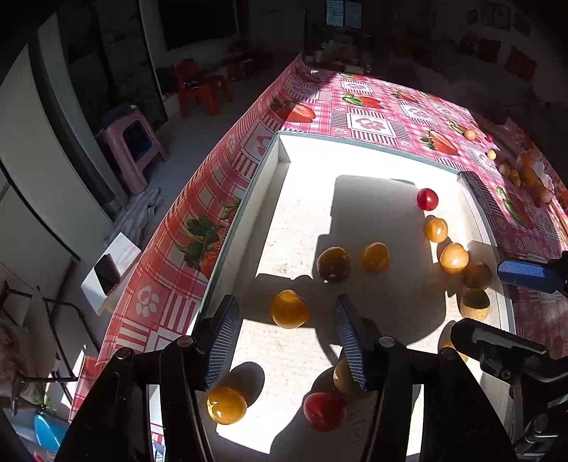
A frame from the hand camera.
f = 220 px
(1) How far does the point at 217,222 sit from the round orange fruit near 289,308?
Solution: Estimated: 8.8 cm.
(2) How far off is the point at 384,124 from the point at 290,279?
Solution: Around 30.1 cm, point to point.
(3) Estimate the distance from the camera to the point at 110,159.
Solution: It's 81.0 cm away.
